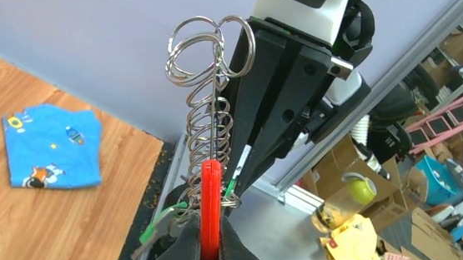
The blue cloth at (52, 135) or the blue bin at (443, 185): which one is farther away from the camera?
blue bin
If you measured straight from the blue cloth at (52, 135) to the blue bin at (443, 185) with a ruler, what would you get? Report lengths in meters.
3.2
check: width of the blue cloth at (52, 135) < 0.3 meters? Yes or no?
Yes
